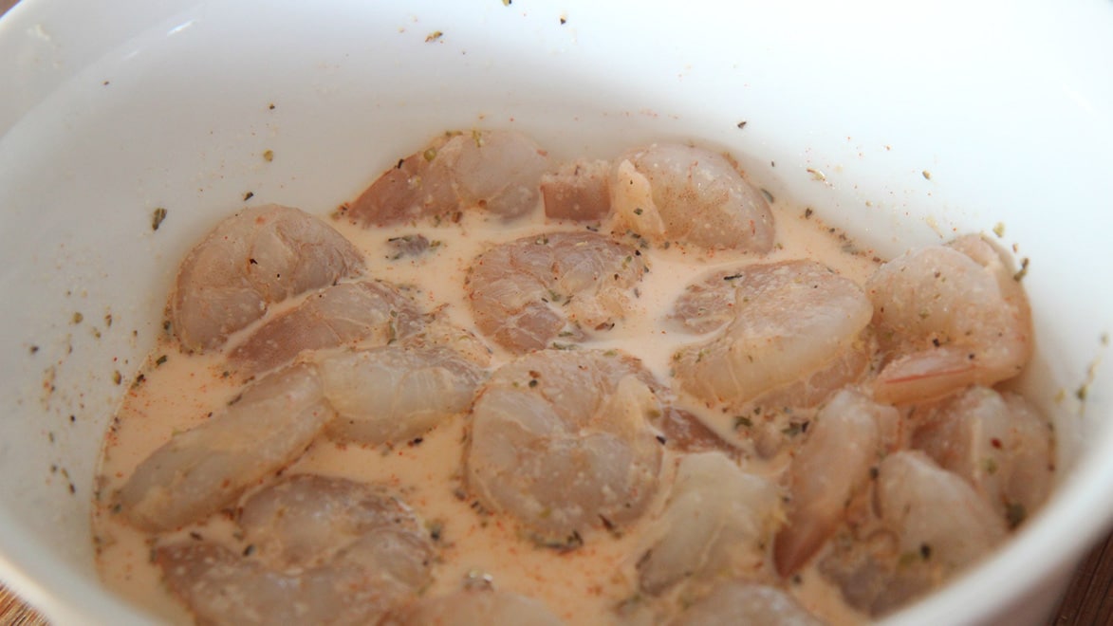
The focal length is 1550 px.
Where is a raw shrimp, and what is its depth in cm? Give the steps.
Pixel: (227, 451)
Edge pixels: (127, 518), (321, 387)
Span in the image = √((321 − 127)² + (518 − 387)²) = 234 px
Real span ≈ 4.4 cm
Distance = focal length × real span / span in the image = 1550 × 4.4 / 234 = 29.1 cm
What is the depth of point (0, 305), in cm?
28.5
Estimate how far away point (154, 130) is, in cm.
32.7
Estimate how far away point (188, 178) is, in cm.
33.7
